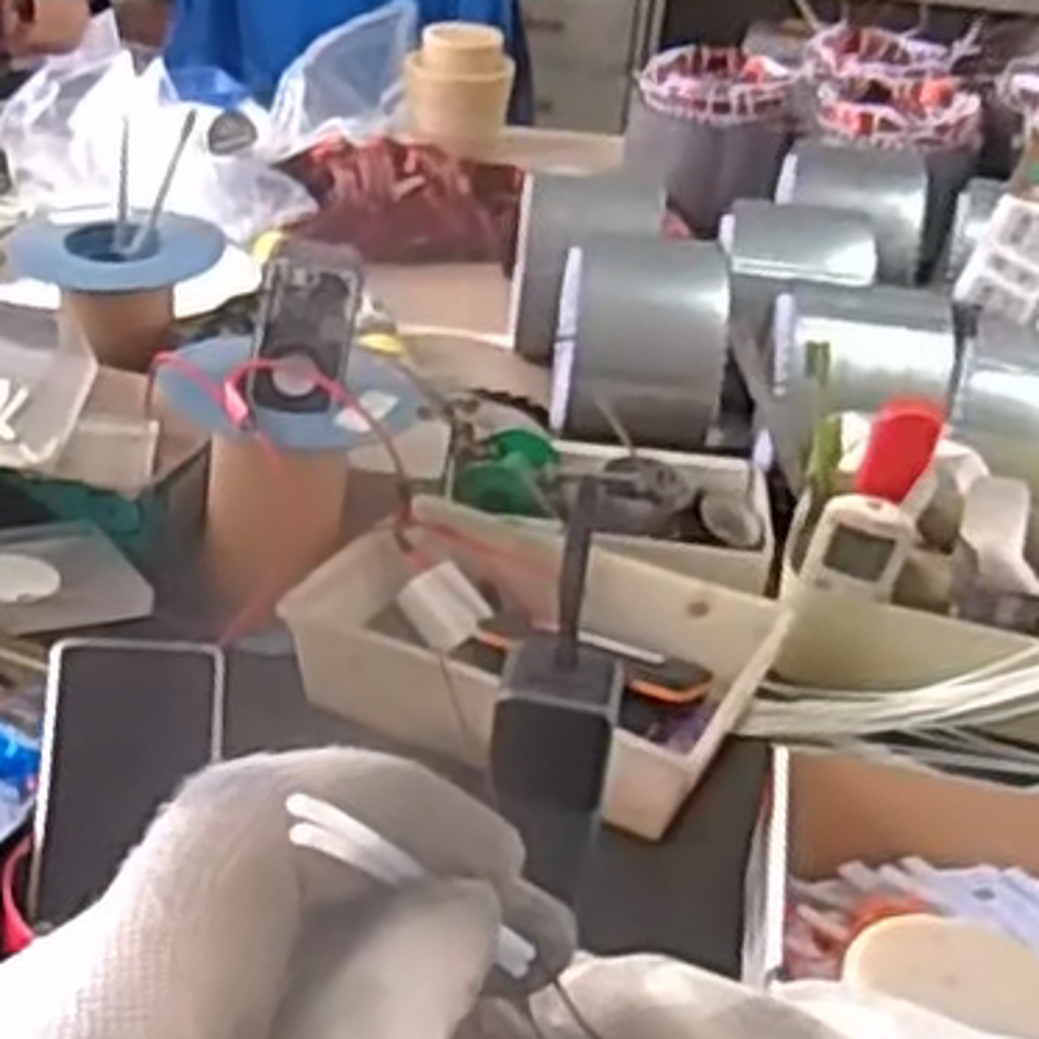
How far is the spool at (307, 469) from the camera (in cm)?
101.5
